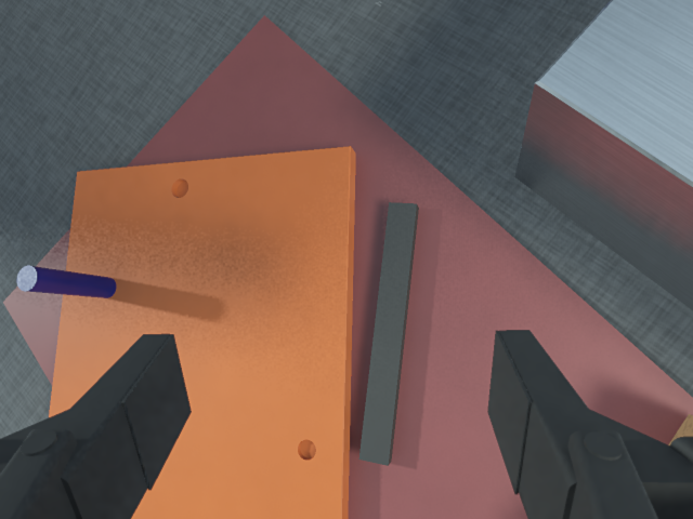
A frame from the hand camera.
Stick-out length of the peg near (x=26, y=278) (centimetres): 4.8 cm
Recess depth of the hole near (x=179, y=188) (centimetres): 0.4 cm
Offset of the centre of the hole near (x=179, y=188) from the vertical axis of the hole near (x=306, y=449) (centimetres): 15.3 cm
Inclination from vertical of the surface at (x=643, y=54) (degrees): 90°
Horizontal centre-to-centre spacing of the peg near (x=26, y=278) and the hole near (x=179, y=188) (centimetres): 6.9 cm
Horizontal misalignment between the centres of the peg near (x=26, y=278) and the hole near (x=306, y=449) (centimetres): 14.4 cm
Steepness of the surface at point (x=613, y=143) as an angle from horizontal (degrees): 90°
